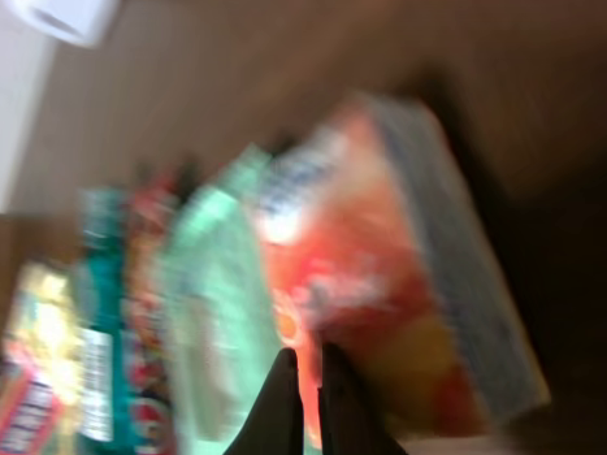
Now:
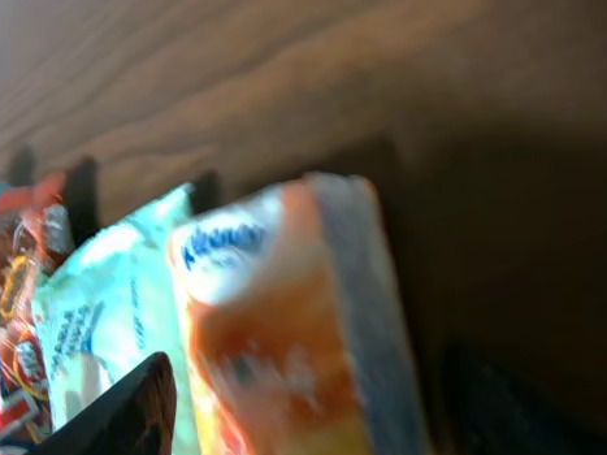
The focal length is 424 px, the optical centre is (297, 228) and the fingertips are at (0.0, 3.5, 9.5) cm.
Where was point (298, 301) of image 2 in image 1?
[366, 217]
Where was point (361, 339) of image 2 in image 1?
[432, 239]
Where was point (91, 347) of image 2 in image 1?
[200, 294]
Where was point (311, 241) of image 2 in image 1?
[373, 160]
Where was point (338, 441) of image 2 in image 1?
[418, 341]
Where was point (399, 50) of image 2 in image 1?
out of view
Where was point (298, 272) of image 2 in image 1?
[364, 192]
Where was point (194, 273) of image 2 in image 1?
[275, 220]
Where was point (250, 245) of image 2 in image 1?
[320, 179]
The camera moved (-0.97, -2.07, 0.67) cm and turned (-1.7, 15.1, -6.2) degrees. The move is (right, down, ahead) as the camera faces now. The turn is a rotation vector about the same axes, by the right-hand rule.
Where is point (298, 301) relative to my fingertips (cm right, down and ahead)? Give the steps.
In image 1: (366, 217)
Lens distortion: small
With the camera's turn undone = (366, 217) rotated by (1.7, -15.1, 6.2) degrees = (255, 206)
Parallax in y = 206 − 301 = -95 px
Pixels from centre = 206 − 228 = -22 px
Depth = (focal length × move down − pixels from centre × move ahead) ÷ parallax = (424 × (-2.07) − (-22) × 0.67) ÷ (-95) = (-877.68 − (-14.74)) ÷ (-95) = -862.94 ÷ (-95) = 9.1 cm
Right of the camera = (x − centre x) × depth ÷ focal length = (298 − 297) × 9.1 ÷ 424 = 0.0 cm
Down from the camera = (y − centre y) × depth ÷ focal length = (301 − 228) × 9.1 ÷ 424 = 1.6 cm
Offset = (right, down, depth) − fingertips = (0.0, 1.6, 9.1) − (0.0, 3.5, 9.5) = (0.0, -1.9, -0.4) cm
Between the fingers? no
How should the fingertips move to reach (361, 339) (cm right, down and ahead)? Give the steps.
In image 1: (432, 239)
Lens distortion: small
With the camera's turn undone = (432, 239) rotated by (1.7, -15.1, 6.2) degrees = (315, 234)
Parallax in y = 234 − 339 = -105 px
Pixels from centre = 234 − 228 = 6 px
Depth = (focal length × move down − pixels from centre × move ahead) ÷ parallax = (424 × (-2.07) − 6 × 0.67) ÷ (-105) = (-877.68 − 4.02) ÷ (-105) = -881.7 ÷ (-105) = 8.4 cm
Right of the camera = (x − centre x) × depth ÷ focal length = (361 − 297) × 8.4 ÷ 424 = 1.3 cm
Down from the camera = (y − centre y) × depth ÷ focal length = (339 − 228) × 8.4 ÷ 424 = 2.2 cm
Offset = (right, down, depth) − fingertips = (1.3, 2.2, 8.4) − (0.0, 3.5, 9.5) = (1.3, -1.3, -1.1) cm
Between the fingers? maybe
